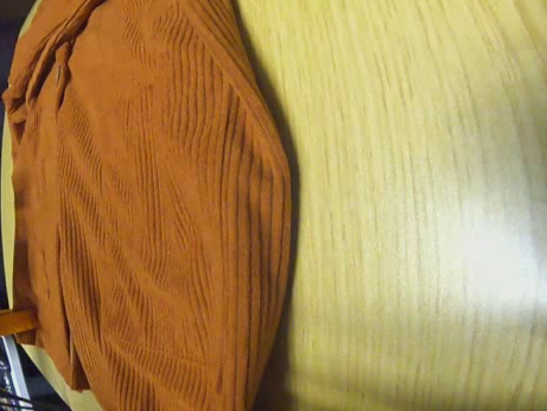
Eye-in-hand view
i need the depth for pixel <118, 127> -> around 18.6 centimeters
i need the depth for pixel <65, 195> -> around 22.4 centimeters
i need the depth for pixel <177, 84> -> around 13.9 centimeters
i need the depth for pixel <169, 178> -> around 14.9 centimeters
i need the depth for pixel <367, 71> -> around 10.3 centimeters
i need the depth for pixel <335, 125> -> around 11.0 centimeters
